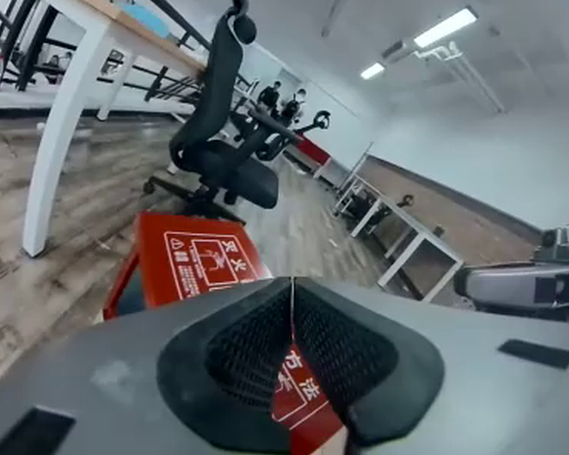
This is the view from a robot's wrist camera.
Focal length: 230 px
In camera coordinates, the box near 194,260 has a depth of 1.1 feet.
The estimated distance from the spot at pixel 429,251 to the box near 194,260 is 10.7 feet.
The Euclidean distance from the spot at pixel 434,60 to the spot at pixel 400,54 measures 1.9 feet.
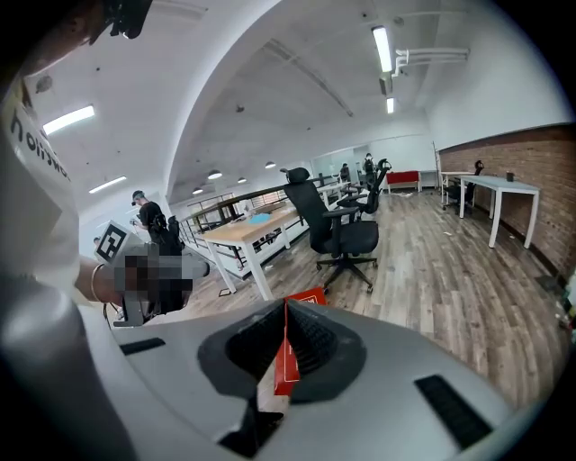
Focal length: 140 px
In camera coordinates, the box near 307,295 has a depth of 1.7 feet.
The estimated distance from the box near 307,295 to the spot at pixel 316,190 is 3.9 feet.
The Euclidean distance from the spot at pixel 300,285 to the spot at pixel 373,314 measures 2.4 feet.
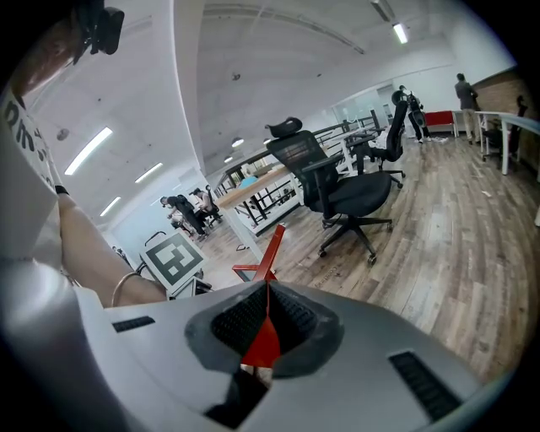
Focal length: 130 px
In camera coordinates, the spot at pixel 282,272 has a depth of 3.5 feet.
The estimated distance from the spot at pixel 207,278 to the spot at pixel 359,172 is 6.9 feet.
The Euclidean distance from the spot at pixel 331,199 to the spot at pixel 170,239 measures 2.8 feet.
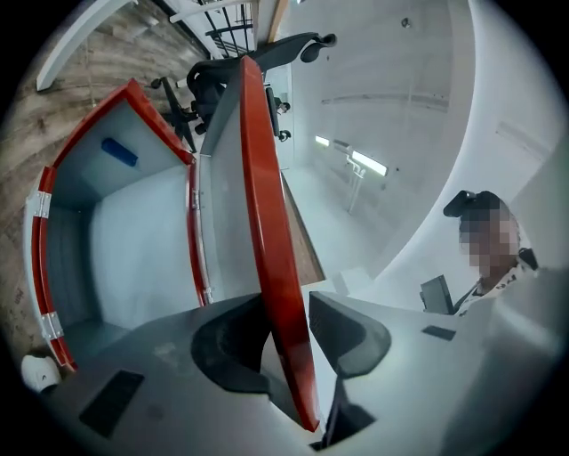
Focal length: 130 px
In camera coordinates, the spot at pixel 352,244 has a depth of 9.5 feet.
The estimated distance from the spot at pixel 329,181 to the spot at pixel 389,189 is 8.8 feet.
The Euclidean distance from the spot at pixel 395,270 to the spot at pixel 275,126 measures 9.5 feet.
